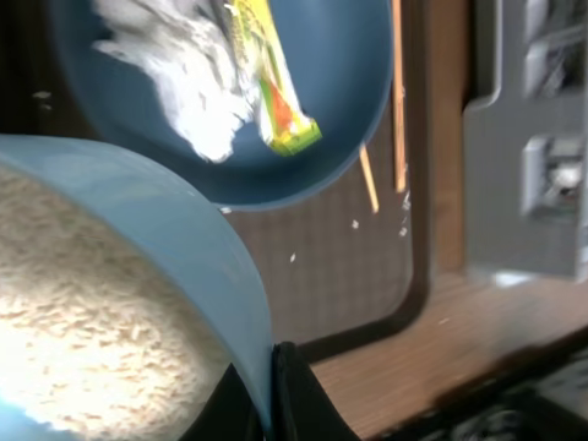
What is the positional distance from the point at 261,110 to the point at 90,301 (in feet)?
0.51

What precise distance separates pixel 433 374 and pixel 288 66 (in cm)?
31.7

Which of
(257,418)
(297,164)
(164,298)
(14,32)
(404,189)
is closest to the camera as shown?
(257,418)

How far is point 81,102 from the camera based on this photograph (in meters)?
0.19

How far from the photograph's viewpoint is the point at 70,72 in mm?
185

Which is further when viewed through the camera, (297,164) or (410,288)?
(410,288)

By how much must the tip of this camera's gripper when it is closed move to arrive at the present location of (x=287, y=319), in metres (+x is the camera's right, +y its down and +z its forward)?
(0.002, 0.043, 0.216)

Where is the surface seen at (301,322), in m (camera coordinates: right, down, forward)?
(0.006, 0.081, 0.319)

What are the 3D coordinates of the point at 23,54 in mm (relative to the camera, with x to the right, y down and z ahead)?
(-150, -92, 208)

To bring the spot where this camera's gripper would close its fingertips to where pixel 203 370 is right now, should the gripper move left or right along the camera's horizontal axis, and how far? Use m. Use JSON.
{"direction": "left", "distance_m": 0.019}

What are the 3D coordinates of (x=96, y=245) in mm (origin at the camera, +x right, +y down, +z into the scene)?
(-58, 7, 112)

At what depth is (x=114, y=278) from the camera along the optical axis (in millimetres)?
114

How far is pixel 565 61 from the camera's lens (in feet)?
0.99

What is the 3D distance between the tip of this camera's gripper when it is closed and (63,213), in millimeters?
70

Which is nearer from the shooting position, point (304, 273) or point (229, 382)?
point (229, 382)

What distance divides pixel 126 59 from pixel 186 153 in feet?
0.21

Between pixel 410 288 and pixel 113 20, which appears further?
pixel 410 288

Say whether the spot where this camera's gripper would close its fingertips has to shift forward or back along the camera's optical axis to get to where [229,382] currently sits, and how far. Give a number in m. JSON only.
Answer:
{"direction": "back", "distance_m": 0.022}

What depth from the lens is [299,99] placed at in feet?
0.94

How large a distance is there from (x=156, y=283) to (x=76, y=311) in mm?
26

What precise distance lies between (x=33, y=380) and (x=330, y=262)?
0.23 m

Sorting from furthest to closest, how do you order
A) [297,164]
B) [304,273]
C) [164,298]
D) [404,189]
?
[404,189] → [304,273] → [297,164] → [164,298]

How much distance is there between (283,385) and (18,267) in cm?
9.1

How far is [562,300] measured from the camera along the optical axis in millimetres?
484

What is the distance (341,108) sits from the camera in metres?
0.28

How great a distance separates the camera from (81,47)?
0.20 m

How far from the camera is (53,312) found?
114 millimetres
